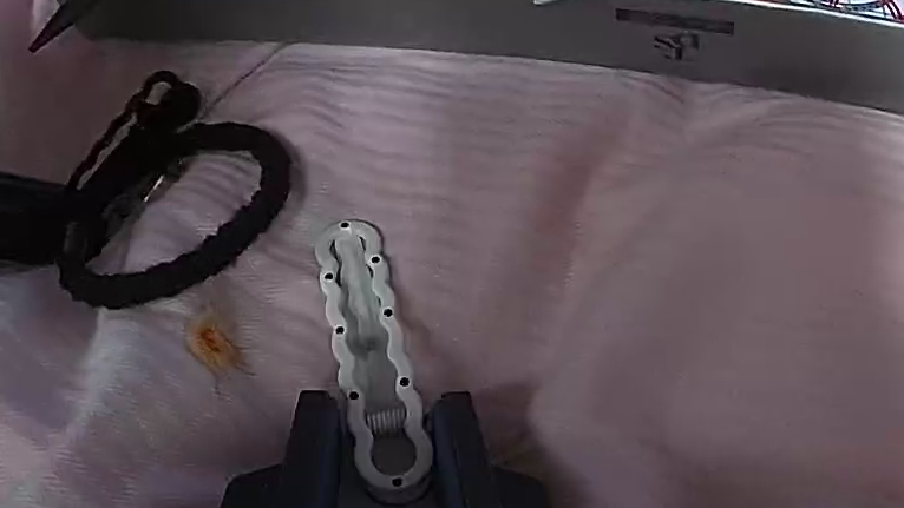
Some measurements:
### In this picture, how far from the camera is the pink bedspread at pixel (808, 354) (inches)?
about 4.0 in

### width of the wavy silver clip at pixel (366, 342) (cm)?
about 1.2 cm

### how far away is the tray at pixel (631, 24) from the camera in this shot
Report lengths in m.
about 0.134 m

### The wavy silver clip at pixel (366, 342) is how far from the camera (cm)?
about 11.9 cm

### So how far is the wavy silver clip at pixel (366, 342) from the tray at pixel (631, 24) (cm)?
about 8.0 cm

